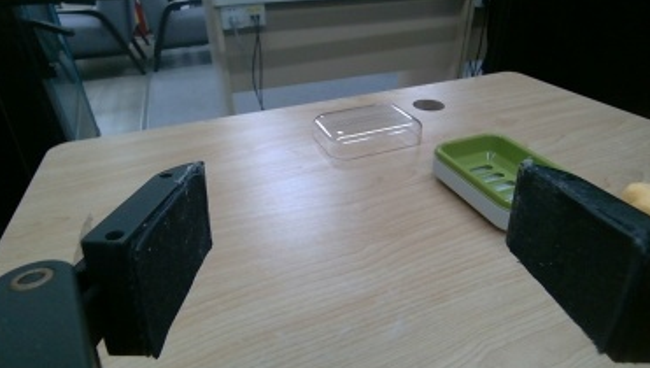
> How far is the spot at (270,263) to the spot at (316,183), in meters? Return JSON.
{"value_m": 0.127}
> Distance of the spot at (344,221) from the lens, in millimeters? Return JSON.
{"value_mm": 367}
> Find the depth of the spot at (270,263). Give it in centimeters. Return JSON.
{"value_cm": 32.5}
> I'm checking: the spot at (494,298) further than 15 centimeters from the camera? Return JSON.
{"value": true}
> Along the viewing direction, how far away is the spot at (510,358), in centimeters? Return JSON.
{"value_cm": 24.7}
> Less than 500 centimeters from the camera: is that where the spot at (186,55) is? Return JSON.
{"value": true}
